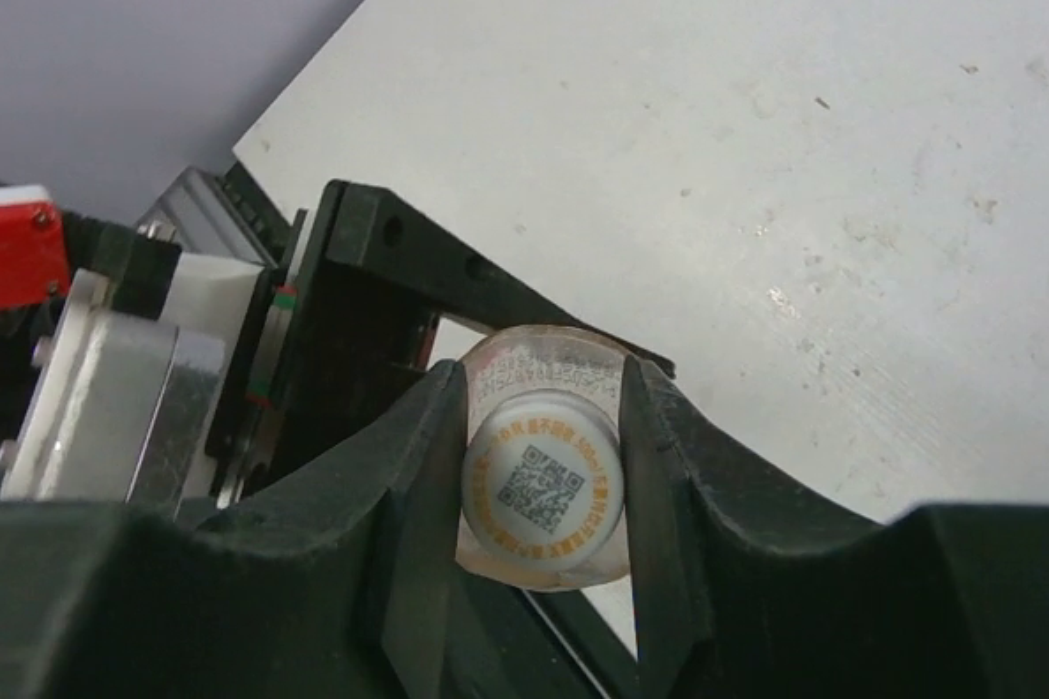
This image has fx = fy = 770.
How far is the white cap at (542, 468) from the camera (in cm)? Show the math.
Real size ≈ 2.9 cm
Opposite edges: (542, 390), (542, 569)
Size in pixels = 569 − 390 = 179 px
Distance = focal length × real size ÷ size in pixels = 770 × 2.9 ÷ 179 = 12.5 cm
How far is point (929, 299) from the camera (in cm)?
46.8
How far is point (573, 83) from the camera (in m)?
0.600
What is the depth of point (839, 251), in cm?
49.5
